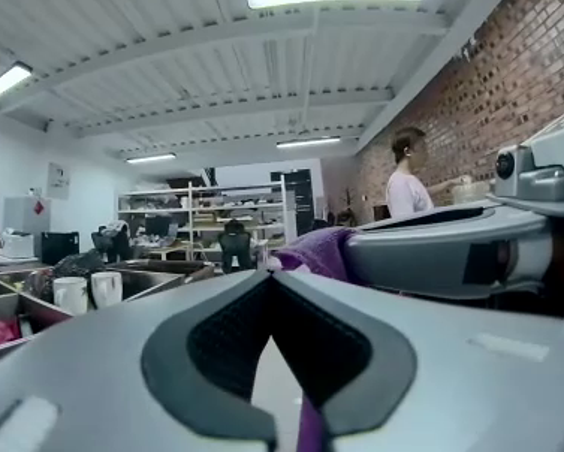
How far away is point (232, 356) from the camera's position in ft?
0.311

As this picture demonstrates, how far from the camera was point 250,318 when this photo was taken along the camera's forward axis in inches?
4.17

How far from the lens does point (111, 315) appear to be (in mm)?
72

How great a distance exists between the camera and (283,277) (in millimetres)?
112

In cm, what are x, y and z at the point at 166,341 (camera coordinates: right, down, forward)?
(-3.3, 3.6, 6.4)

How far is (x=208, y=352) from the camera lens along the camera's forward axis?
0.080 m

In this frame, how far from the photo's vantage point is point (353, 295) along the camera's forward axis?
93 mm

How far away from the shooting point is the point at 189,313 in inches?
3.14

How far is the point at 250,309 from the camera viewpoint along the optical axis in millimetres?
105

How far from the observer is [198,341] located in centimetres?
7.4

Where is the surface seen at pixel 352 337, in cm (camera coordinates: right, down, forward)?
(2.3, 3.7, 7.5)

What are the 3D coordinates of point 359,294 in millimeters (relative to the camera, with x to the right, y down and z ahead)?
(31, 29, 94)
